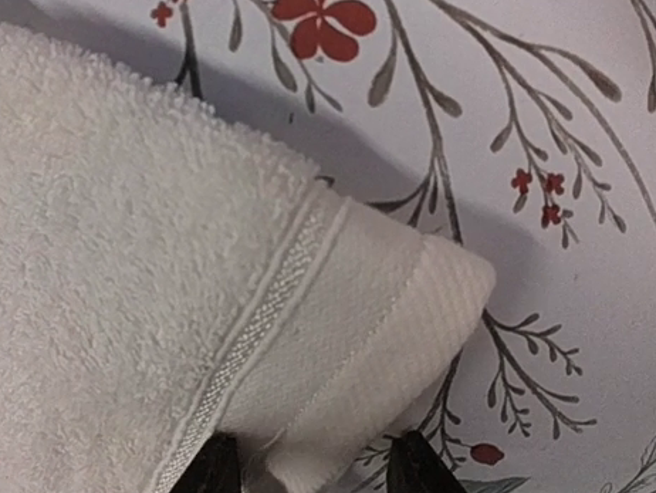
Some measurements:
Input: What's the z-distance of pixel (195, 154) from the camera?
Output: Around 0.072 metres.
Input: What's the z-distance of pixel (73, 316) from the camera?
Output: Around 0.083 metres.
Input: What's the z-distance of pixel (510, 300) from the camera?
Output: Around 0.086 metres.
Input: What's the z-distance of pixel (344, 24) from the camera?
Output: Around 0.072 metres.
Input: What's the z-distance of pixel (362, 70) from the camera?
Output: Around 0.074 metres.
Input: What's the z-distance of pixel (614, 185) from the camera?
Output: Around 0.078 metres.
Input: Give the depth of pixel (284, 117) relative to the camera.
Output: Around 0.077 metres.
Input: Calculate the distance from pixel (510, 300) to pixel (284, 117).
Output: Around 0.053 metres.
